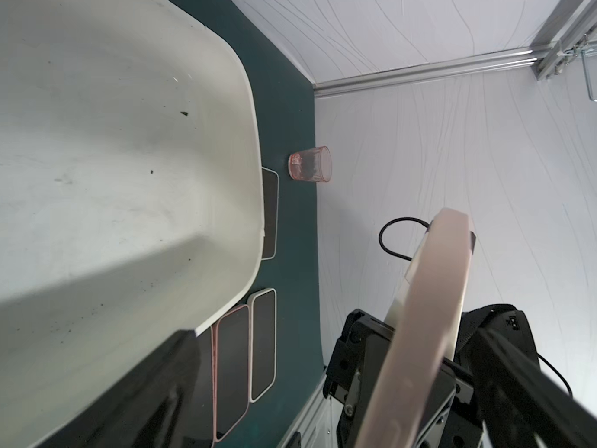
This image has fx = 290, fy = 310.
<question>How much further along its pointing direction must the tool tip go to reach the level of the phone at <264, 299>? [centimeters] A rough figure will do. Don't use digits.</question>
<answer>thirty centimetres</answer>
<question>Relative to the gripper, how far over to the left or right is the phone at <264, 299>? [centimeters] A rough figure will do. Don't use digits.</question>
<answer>left: twelve centimetres</answer>
